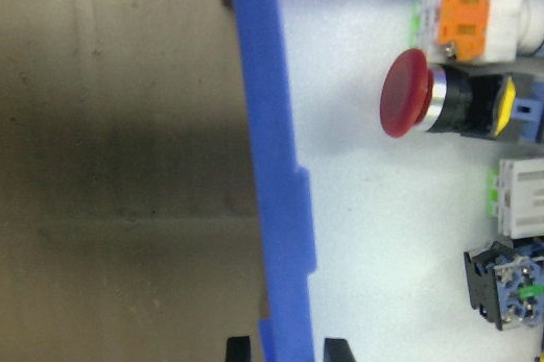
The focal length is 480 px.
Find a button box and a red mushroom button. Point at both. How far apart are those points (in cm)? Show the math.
Button box: pixel (273, 224), depth ≈ 14.3 cm
Red mushroom button: pixel (404, 93), depth ≈ 20.4 cm
Difference across the image ≈ 8.0 cm
Depth difference = 20.4 − 14.3 = 6.1 cm
Total distance = √(difference across the image² + depth difference²) = √(8.0² + 6.1²) = 10.1 cm
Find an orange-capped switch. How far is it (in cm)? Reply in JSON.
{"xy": [467, 15], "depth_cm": 19.4}
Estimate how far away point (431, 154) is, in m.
0.236
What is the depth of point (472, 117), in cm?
20.4
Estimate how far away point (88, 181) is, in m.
0.259
